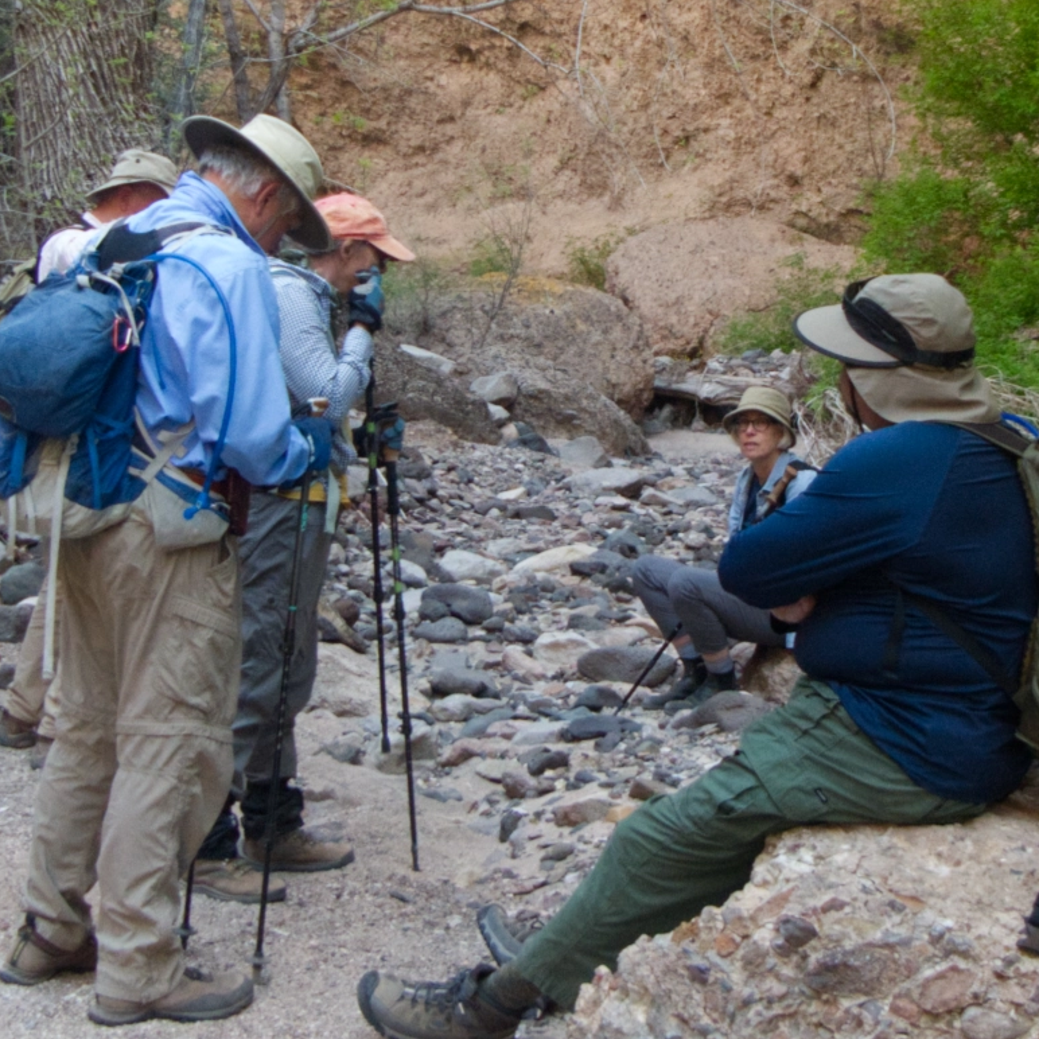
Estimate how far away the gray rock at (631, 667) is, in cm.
659.4
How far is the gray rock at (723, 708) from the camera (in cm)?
608.2
